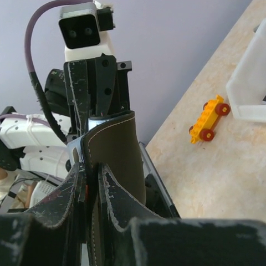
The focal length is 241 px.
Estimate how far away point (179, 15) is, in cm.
71.5
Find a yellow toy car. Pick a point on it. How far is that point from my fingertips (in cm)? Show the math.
Where the fingertips would meet: at (92, 167), depth ≈ 14.9 cm
Yellow toy car: at (207, 117), depth ≈ 52.1 cm
Ahead = object depth − fingertip depth = 52.1 − 14.9 = 37.2 cm
Right of the fingertips ≈ 24.2 cm
Down from the fingertips ≈ -5.7 cm
Distance = √(ahead² + right² + down²) = √(37.2² + 24.2² + (-5.7)²) = 44.7 cm
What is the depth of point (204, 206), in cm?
44.2
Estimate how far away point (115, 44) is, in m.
0.74
